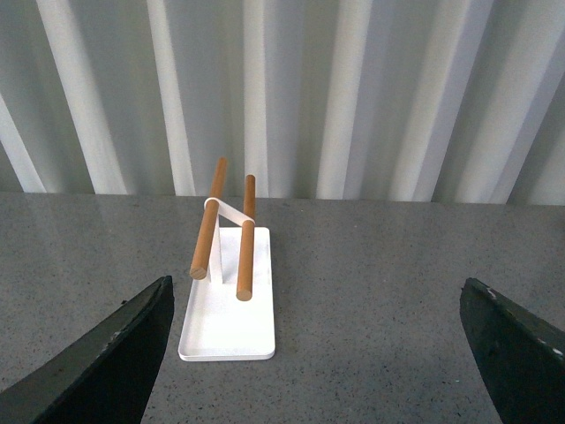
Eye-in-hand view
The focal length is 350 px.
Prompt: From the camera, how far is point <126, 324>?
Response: Around 0.076 metres.

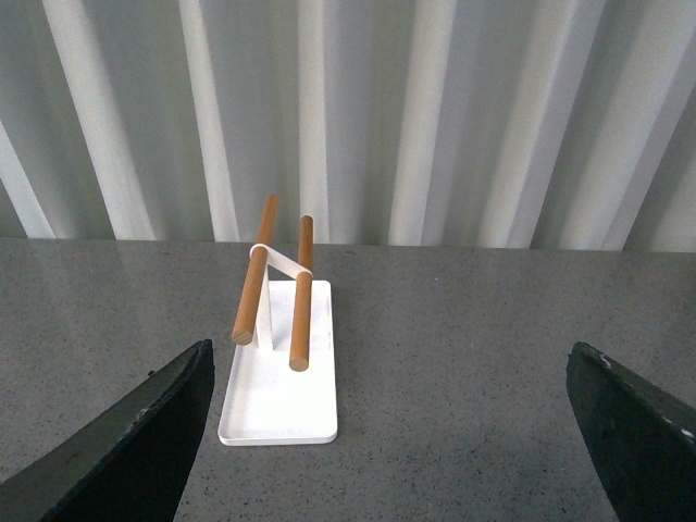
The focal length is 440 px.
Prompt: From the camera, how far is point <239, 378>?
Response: Around 0.449 metres.

